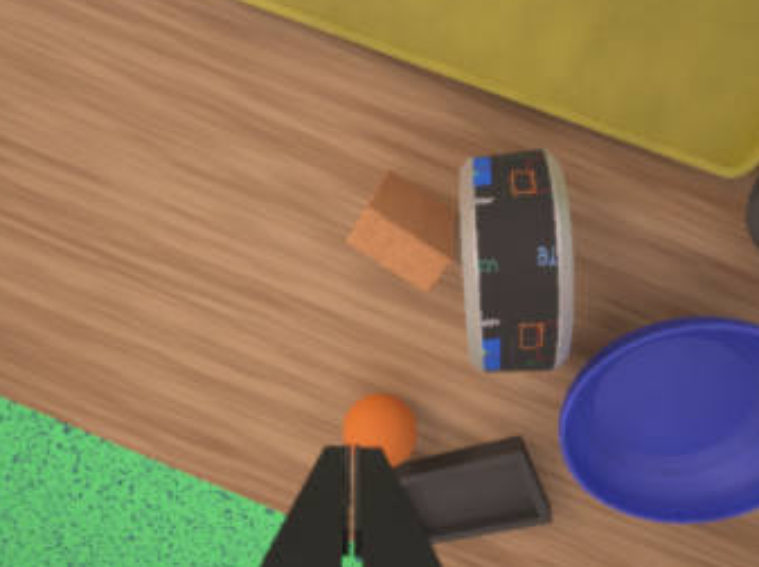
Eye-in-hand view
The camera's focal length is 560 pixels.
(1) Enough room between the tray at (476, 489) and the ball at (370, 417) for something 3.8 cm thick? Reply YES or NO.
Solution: NO
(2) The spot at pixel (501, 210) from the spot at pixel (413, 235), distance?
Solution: Roughly 3.4 cm
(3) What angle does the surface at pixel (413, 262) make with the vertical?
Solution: Roughly 90°
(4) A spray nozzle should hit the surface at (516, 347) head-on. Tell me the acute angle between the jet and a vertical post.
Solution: Roughly 22°
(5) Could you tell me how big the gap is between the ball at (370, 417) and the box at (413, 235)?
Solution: Roughly 8.5 cm
